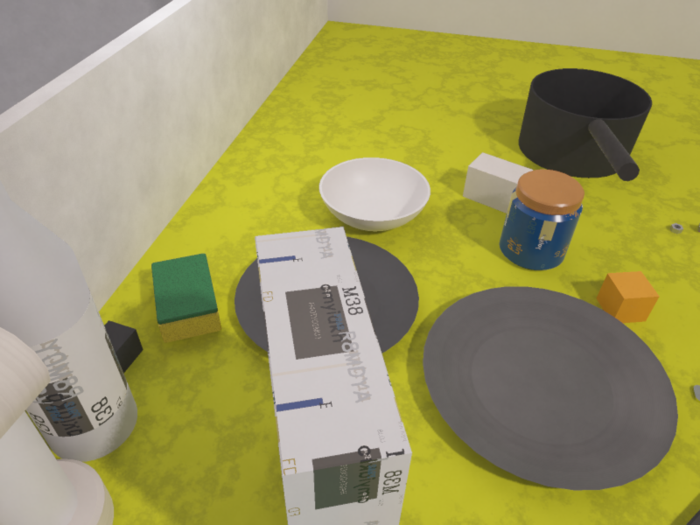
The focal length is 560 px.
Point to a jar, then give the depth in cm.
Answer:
[542,219], 61.3 cm

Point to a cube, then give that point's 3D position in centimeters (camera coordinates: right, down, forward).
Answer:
[627, 297], at (28.9, 3.6, 58.1)

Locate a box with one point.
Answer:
[329,385]

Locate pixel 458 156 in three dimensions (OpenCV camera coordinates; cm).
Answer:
(16.7, -16.3, 85.7)

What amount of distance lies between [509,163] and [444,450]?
1.369 feet

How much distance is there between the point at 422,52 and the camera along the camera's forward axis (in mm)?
1159

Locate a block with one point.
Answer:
[493,181]

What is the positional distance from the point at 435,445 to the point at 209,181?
0.491m

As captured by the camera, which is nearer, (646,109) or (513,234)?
(513,234)

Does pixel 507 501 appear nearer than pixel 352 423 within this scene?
No

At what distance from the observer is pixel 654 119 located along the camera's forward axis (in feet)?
3.152

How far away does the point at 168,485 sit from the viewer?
0.461m

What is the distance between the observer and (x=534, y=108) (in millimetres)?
814

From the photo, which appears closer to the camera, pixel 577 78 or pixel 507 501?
pixel 507 501

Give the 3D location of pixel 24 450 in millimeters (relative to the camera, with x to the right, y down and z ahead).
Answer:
(-200, 115, 343)

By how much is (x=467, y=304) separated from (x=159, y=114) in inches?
16.35

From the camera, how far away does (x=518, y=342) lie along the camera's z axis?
0.578 metres

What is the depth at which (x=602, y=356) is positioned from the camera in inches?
22.15

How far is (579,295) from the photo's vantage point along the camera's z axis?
63.7 centimetres

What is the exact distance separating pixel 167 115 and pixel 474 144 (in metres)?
0.467

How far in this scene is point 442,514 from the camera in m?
0.448
